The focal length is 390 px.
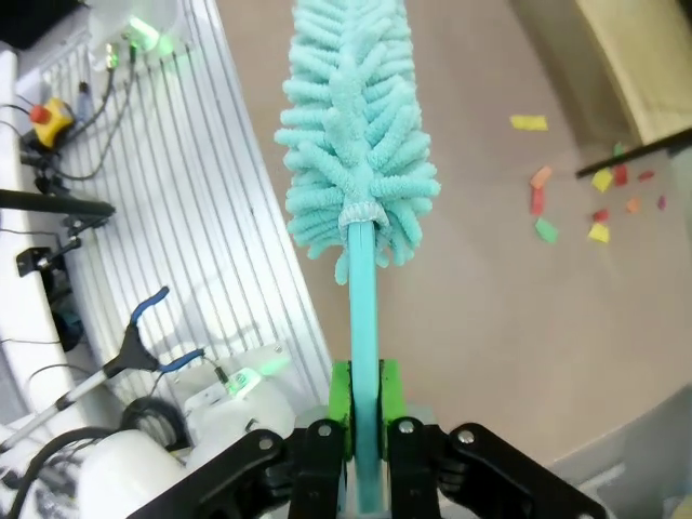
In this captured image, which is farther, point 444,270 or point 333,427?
point 444,270

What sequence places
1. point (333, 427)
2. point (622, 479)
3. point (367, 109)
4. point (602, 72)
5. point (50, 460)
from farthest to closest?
point (622, 479) > point (50, 460) > point (602, 72) > point (367, 109) > point (333, 427)

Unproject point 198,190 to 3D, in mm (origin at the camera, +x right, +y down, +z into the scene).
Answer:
(-252, -133, 641)

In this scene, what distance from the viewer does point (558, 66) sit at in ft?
1.47

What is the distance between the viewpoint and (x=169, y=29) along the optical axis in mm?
611

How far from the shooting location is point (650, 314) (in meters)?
0.46

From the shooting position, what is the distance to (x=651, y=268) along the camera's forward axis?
17.87 inches

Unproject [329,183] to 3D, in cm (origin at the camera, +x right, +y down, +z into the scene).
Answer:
(-0.5, -3.1, 14.1)

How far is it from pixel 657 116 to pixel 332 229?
1.298 ft

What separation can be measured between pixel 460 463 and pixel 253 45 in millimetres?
555

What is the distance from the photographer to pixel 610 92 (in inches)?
17.42

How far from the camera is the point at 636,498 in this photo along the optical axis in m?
1.29

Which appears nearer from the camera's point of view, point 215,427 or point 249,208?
point 215,427

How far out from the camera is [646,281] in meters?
0.46

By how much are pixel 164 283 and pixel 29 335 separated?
0.32 metres

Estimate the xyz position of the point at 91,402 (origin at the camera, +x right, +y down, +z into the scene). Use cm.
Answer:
(-48.4, 26.1, 61.1)

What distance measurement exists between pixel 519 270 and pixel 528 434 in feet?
0.78

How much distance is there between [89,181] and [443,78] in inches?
26.64

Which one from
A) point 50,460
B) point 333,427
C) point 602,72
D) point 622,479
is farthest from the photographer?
point 622,479

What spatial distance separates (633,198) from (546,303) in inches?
8.36

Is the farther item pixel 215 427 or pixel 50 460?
pixel 50 460

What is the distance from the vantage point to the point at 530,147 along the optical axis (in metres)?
0.46

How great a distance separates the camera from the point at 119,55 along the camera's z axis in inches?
23.10
